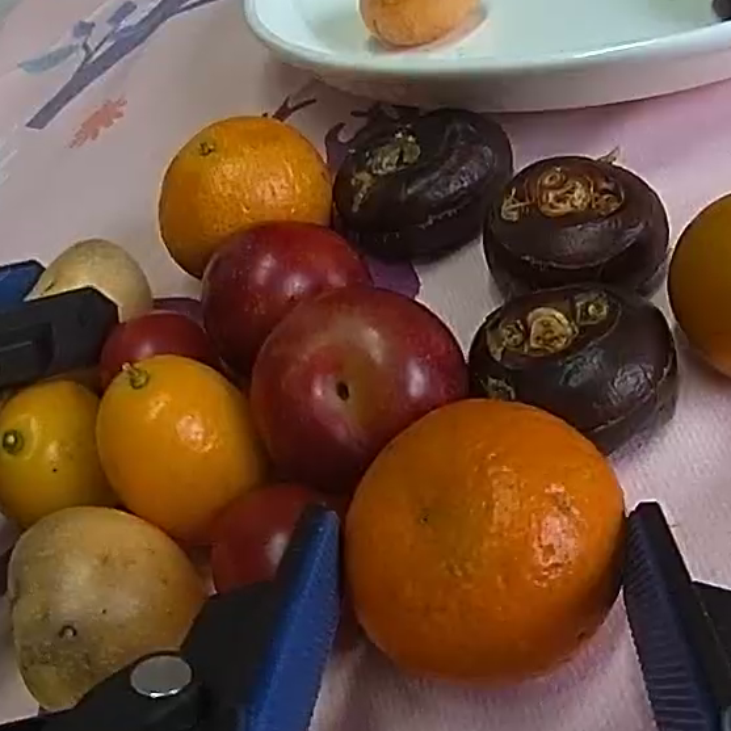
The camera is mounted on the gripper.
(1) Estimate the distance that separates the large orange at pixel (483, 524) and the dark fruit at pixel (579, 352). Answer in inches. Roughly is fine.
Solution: Estimated: 2 in.
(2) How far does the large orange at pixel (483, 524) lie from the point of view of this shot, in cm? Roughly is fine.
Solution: That's 11 cm.
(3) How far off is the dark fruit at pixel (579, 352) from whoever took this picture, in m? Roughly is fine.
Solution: Looks like 0.15 m.
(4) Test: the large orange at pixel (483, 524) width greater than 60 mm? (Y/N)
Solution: N.
